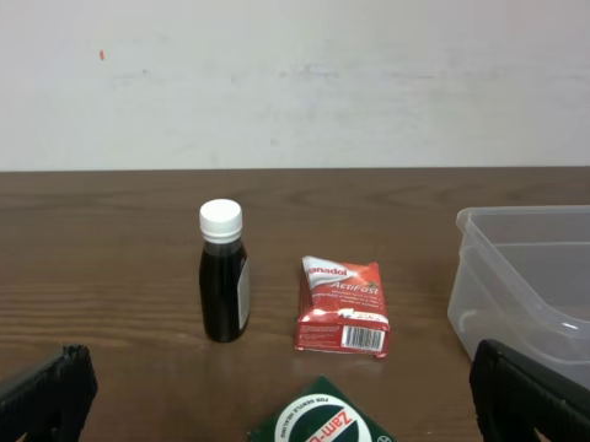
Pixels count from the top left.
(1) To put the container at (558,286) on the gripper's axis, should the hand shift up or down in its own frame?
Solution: down
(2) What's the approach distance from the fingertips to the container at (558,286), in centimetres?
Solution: approx. 20.5 centimetres
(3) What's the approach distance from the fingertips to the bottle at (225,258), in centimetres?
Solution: approx. 17.2 centimetres
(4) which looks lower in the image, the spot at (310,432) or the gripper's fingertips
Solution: the spot at (310,432)
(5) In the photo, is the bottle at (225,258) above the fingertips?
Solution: yes
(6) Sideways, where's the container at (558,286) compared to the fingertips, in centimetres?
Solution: 24.1 centimetres right
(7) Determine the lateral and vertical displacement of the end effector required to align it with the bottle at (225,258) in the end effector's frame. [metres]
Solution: 0.033 metres left, 0.076 metres down
